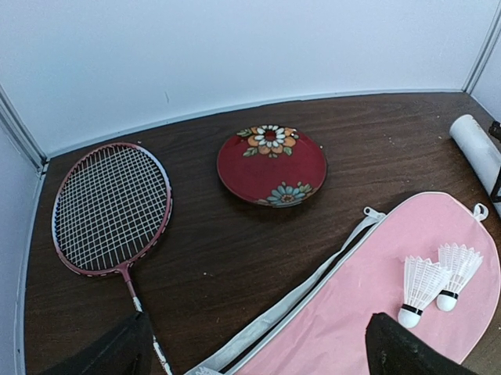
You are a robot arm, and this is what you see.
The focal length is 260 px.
* **distance camera to the dark red flowered dish at (272, 166):** 0.38 metres.
* **the pink-handled racket at (113, 198) L/R:** Left.
* **the pink-handled racket at (113, 198) z distance from camera:** 0.35 metres.
* **required lateral move for the dark red flowered dish at (272, 166):** Right.
